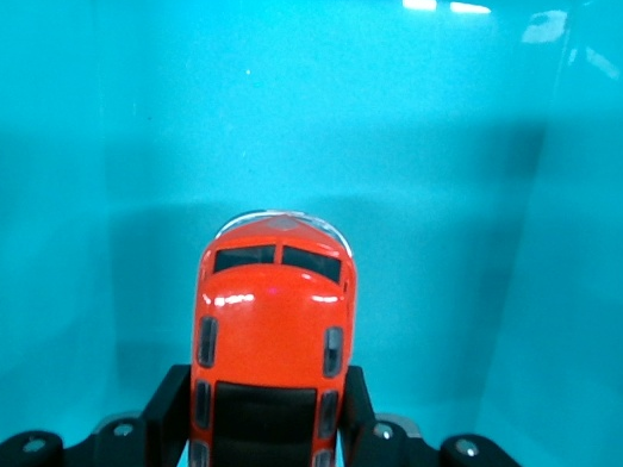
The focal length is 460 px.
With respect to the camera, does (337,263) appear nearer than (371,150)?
Yes

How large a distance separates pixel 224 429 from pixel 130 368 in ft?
0.508

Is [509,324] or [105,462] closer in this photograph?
[105,462]

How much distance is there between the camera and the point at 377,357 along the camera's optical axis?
0.893 ft

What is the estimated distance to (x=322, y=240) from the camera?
14.2 centimetres

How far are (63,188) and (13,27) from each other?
65 mm

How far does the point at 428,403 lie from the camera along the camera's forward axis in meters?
0.286

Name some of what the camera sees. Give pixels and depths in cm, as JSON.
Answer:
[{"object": "bus", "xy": [273, 353], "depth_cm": 12.7}]

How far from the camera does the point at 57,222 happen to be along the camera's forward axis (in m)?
0.187

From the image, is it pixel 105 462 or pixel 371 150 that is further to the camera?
pixel 371 150

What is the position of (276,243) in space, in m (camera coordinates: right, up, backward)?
(-0.010, -0.003, -0.138)

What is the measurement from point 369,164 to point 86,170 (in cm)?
13.6

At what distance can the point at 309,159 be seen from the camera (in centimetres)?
23.0

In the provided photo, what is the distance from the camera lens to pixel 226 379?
0.128 m

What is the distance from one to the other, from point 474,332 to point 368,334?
62 mm

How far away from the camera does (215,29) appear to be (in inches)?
8.09

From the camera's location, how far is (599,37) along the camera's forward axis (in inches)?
7.97

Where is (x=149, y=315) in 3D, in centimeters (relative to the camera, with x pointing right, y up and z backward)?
(-8.9, -4.5, -25.0)
